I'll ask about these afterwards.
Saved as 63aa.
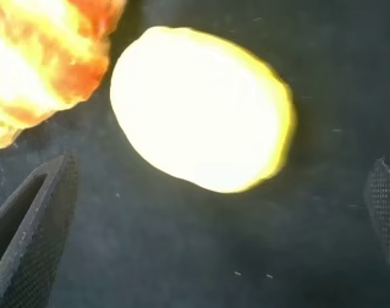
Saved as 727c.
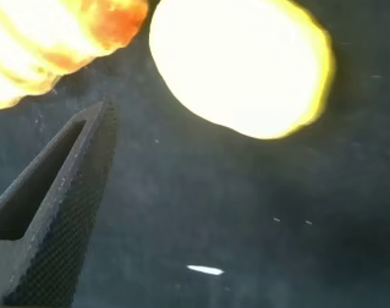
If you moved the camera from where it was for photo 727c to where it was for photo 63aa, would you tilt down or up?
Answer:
up
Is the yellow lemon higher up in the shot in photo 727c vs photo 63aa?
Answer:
yes
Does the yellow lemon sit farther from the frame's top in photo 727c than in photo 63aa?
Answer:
no
